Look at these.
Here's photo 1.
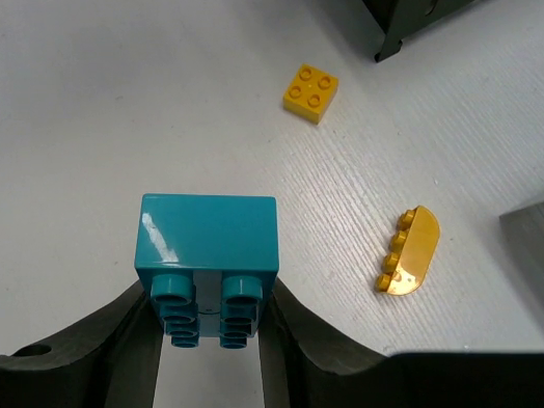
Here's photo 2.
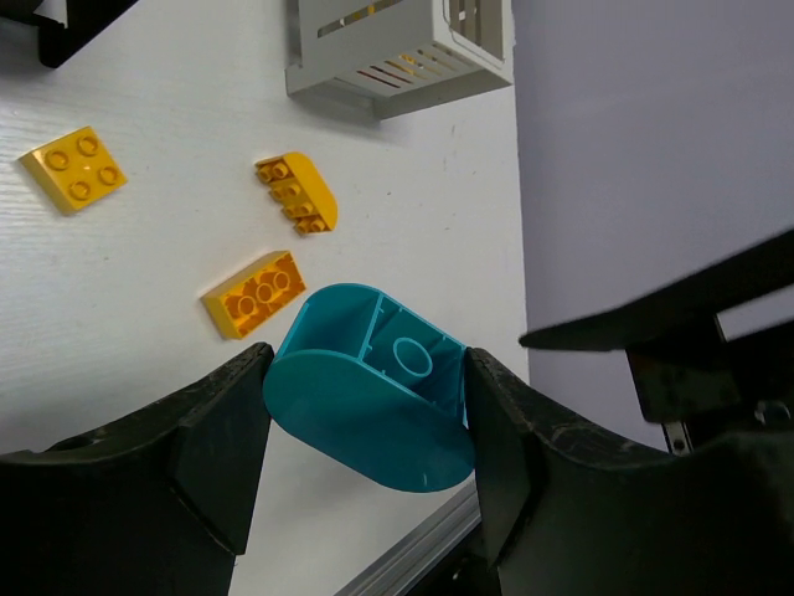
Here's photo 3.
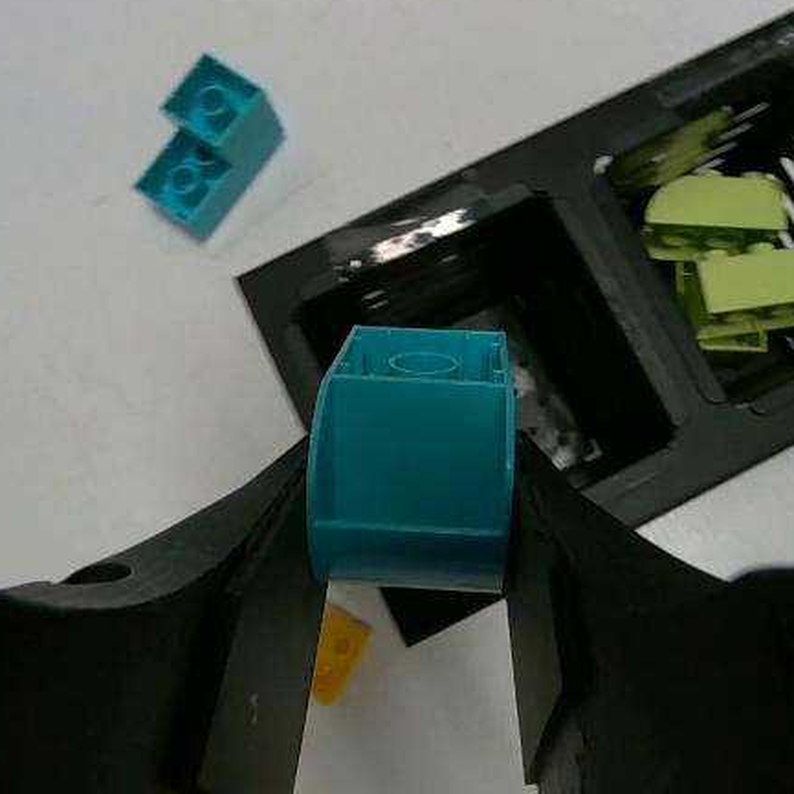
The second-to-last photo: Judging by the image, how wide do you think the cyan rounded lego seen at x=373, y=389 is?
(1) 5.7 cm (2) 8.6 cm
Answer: 1
